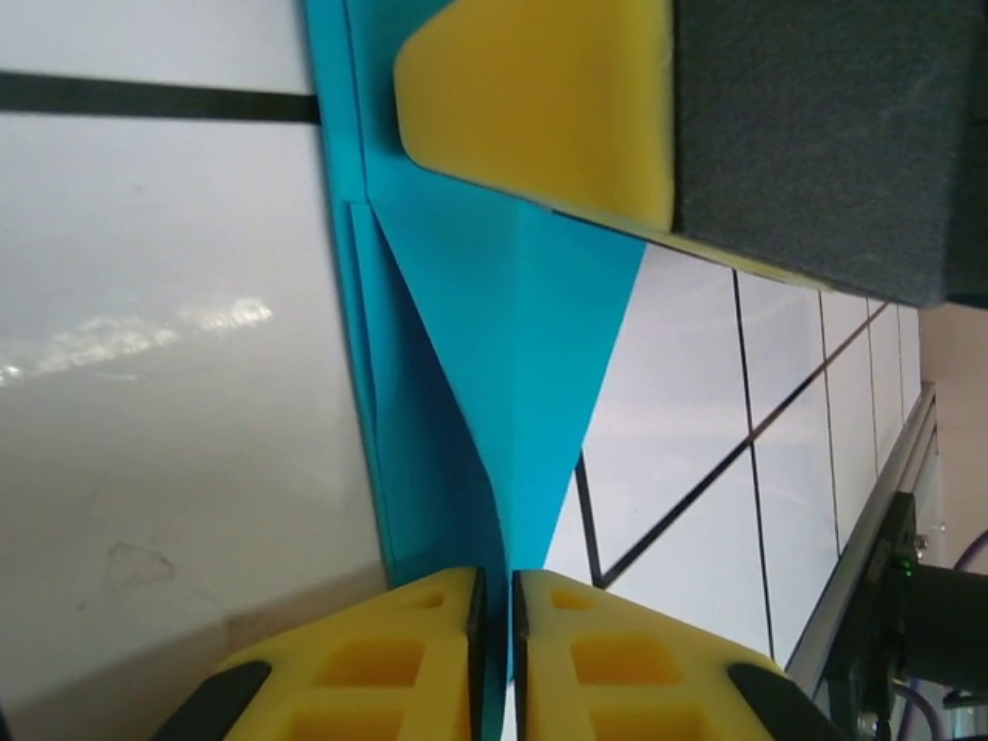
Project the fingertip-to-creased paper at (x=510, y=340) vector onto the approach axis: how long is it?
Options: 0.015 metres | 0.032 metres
0.032 metres
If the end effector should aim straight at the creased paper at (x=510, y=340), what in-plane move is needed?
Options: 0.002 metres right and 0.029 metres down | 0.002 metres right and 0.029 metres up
0.002 metres right and 0.029 metres up
